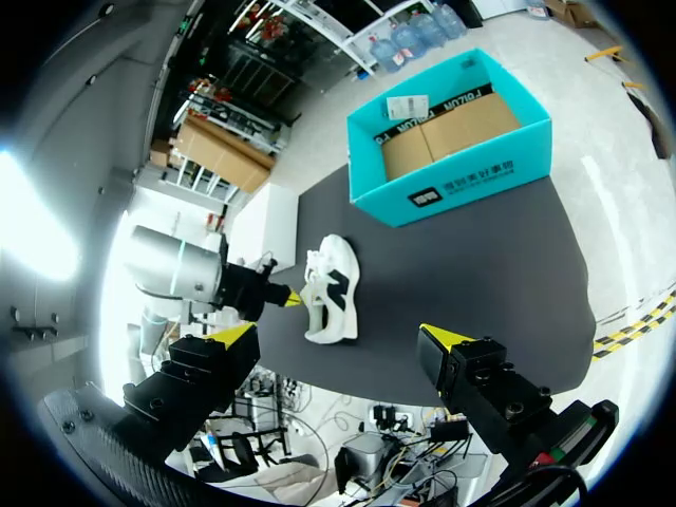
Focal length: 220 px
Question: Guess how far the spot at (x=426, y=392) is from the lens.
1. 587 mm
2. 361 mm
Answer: 2

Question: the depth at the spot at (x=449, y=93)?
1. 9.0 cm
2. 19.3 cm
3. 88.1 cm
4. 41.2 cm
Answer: 4

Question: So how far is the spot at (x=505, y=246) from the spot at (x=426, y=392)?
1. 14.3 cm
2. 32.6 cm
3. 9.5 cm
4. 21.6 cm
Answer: 2

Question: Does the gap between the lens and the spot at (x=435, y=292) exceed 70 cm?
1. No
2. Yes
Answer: 1

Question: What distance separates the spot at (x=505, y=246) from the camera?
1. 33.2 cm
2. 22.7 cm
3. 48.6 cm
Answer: 1

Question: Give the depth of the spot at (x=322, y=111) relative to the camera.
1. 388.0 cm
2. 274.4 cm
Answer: 2

